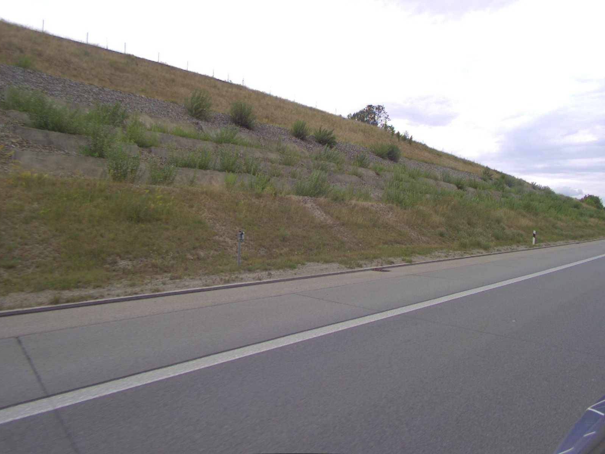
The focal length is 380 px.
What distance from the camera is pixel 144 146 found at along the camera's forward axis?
64.3 feet

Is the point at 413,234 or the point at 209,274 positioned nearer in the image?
the point at 209,274

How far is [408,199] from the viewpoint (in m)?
24.7

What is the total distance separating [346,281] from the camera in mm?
9951

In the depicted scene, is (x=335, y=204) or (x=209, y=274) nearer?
(x=209, y=274)

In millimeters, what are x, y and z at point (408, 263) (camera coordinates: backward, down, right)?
(-14336, 1326, 4029)

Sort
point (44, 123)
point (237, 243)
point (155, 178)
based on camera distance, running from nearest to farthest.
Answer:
point (237, 243) < point (155, 178) < point (44, 123)

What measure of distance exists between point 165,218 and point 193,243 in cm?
152

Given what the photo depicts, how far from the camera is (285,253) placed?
42.0ft

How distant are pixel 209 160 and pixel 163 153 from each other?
2.68 m

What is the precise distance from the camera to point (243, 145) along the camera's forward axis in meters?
27.0

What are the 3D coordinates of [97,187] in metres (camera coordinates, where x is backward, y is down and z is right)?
(-12.21, -1.23, -6.71)

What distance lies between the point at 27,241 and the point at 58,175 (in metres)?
5.82

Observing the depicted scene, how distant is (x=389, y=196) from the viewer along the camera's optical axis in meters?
25.6

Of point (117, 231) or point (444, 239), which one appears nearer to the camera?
point (117, 231)

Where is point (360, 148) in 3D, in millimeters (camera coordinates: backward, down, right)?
(-44720, -8974, 6973)

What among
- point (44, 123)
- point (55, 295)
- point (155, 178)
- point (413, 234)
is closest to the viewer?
point (55, 295)

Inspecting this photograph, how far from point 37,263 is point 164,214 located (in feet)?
14.0

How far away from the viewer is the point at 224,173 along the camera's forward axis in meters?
19.2

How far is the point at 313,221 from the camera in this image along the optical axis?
1657cm

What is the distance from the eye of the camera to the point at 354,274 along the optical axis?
11415mm

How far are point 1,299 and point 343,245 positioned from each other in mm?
11201

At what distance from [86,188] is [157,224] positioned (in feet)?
9.25
